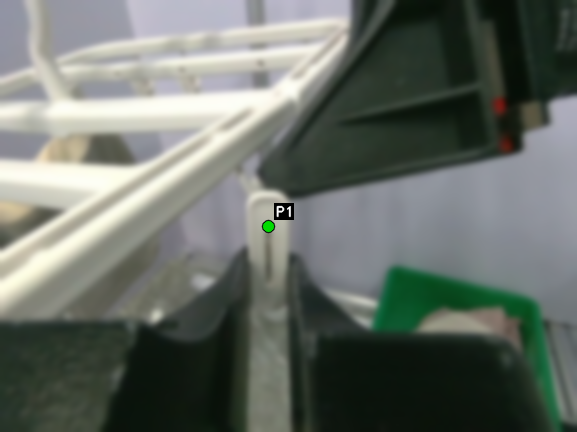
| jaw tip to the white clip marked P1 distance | 3.0 cm |
